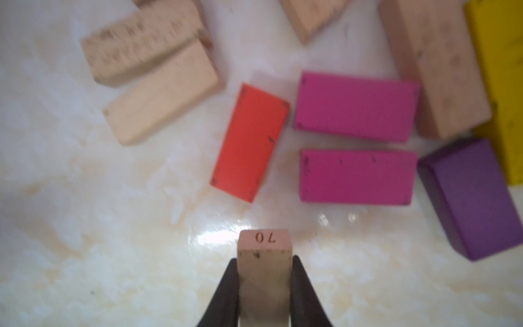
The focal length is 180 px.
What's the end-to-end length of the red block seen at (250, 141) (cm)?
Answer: 5.9 cm
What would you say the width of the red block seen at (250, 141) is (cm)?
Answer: 2.9 cm
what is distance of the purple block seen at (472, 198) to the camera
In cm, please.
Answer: 9.7 cm
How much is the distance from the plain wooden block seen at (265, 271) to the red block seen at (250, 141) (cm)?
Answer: 6.3 cm
